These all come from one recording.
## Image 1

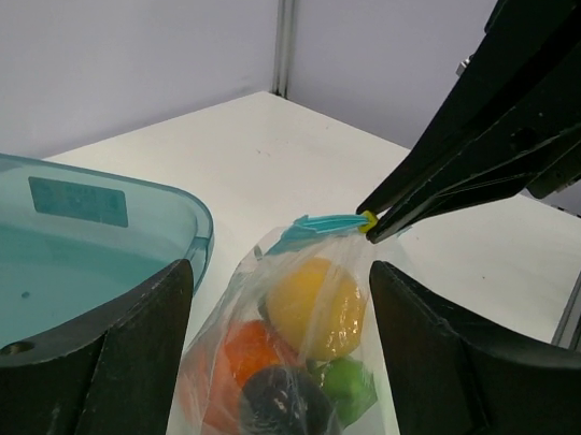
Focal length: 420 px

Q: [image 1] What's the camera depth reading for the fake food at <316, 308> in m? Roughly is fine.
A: 0.20 m
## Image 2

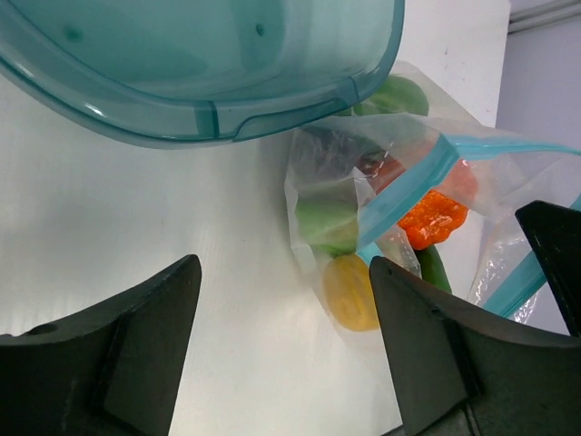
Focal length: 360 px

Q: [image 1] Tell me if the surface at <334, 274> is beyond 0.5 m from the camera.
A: No
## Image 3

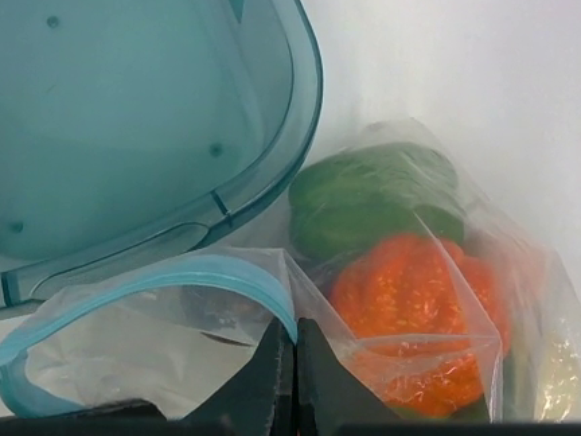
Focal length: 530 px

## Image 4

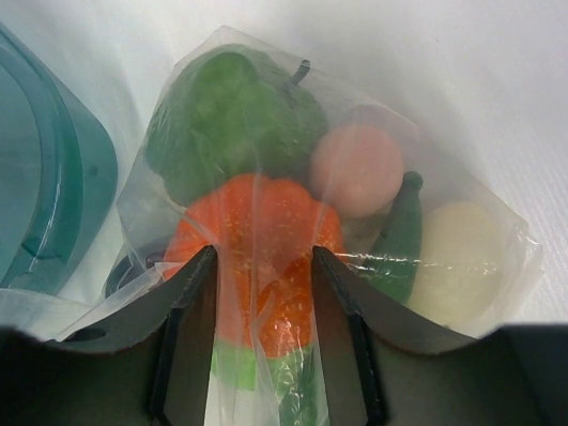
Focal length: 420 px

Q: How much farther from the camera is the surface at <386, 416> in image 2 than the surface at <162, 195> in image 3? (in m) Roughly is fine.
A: 0.10 m
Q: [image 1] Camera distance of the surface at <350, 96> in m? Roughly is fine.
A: 0.91 m
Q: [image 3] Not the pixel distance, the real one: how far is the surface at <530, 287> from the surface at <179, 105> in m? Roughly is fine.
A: 0.25 m
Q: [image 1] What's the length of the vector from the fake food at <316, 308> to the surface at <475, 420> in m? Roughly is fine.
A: 0.13 m
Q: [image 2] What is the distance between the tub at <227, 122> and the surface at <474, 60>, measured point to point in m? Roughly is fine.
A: 0.55 m
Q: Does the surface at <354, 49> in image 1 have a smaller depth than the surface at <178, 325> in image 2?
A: No
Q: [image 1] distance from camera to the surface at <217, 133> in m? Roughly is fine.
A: 0.78 m
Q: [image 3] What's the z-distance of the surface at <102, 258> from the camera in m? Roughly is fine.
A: 0.23 m
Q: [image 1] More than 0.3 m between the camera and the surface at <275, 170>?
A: Yes
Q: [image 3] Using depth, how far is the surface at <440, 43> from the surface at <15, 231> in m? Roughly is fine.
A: 0.30 m
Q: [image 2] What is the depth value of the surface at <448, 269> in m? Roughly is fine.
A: 0.53 m
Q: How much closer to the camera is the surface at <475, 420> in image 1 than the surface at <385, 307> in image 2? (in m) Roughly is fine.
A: 0.06 m
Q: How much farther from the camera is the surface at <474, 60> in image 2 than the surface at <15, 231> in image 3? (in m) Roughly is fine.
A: 0.23 m
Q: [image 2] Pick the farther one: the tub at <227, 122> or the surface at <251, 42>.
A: The surface at <251, 42>
